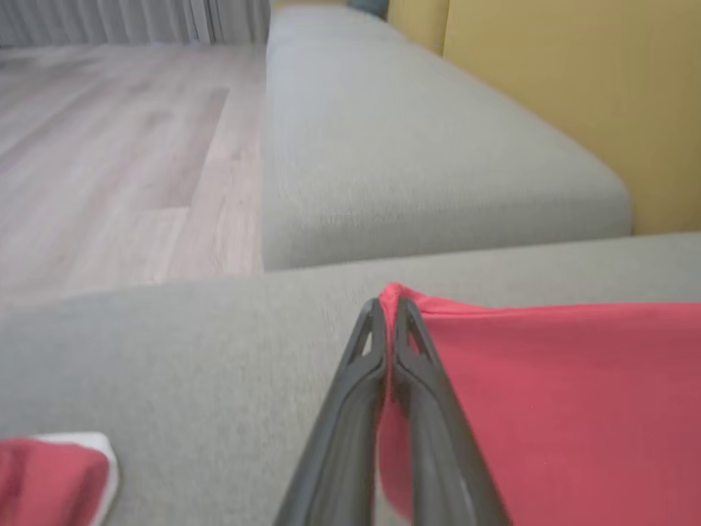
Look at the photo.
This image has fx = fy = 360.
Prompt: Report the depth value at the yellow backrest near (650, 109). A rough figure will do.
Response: Approximately 20 in.

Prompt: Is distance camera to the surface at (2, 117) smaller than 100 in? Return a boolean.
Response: True

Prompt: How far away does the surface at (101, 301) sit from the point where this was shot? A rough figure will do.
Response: Around 11 in.

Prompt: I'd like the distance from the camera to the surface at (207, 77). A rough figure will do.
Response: Close to 87 in.

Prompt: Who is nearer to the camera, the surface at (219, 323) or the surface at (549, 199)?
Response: The surface at (219, 323), it seems.

